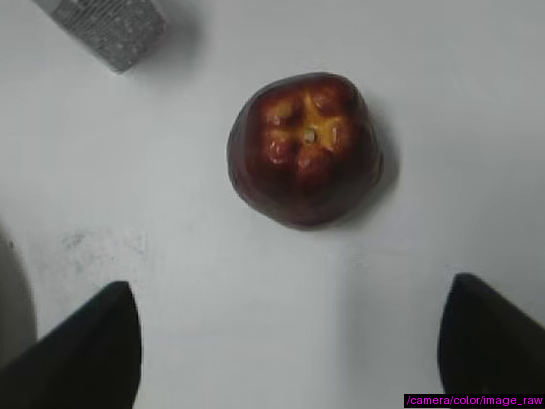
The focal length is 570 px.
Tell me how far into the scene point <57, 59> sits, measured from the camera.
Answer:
Approx. 11.5 in.
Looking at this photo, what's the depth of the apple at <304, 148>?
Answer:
Approx. 7.8 in.
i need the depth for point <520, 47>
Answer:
Approx. 10.3 in.
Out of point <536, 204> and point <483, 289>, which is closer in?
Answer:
Point <483, 289>.
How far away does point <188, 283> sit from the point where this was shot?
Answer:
Approx. 11.1 in.
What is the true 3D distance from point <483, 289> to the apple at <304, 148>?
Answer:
Approx. 4.0 in.
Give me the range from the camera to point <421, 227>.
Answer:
Approx. 10.5 in.
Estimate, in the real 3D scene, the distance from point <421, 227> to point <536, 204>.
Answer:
Approx. 2.1 in.
